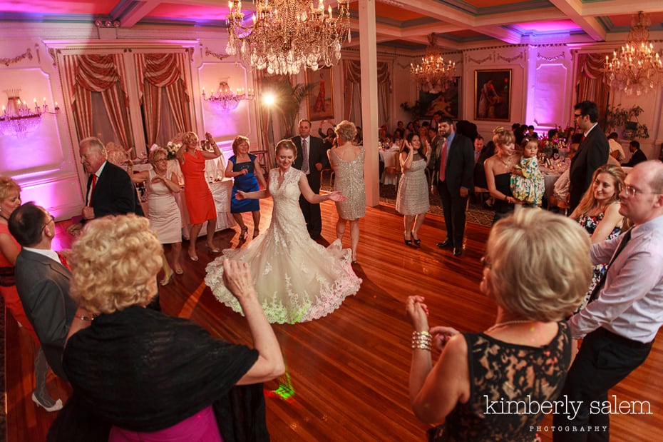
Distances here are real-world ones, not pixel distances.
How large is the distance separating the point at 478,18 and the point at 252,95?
5197 mm

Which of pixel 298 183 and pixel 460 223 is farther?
pixel 460 223

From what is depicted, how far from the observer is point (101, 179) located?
339cm

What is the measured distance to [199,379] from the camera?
1258 millimetres

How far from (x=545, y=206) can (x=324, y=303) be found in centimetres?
449

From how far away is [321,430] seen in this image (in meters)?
2.66

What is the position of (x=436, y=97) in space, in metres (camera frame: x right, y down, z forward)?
(3.48, -4.08, 14.44)

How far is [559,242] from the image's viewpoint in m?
1.18

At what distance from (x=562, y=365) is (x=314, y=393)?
202 centimetres

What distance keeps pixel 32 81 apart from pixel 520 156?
7709 millimetres

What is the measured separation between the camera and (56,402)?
2988 millimetres

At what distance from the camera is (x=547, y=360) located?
1255mm

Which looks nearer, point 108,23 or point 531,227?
point 531,227

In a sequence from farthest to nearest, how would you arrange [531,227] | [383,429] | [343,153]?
[343,153]
[383,429]
[531,227]

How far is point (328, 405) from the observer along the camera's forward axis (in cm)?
288

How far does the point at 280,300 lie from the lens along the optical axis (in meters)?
4.07

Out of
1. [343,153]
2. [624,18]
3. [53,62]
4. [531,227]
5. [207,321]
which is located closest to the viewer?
[531,227]

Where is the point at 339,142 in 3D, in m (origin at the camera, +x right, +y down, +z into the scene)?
(0.10, -0.92, 5.12)

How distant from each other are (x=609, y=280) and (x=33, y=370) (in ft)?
13.3

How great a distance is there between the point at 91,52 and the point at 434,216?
6.66 m

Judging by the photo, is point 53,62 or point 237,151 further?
point 53,62

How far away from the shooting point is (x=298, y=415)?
110 inches

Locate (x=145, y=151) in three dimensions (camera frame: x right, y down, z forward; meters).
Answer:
(-3.76, -1.41, 8.80)
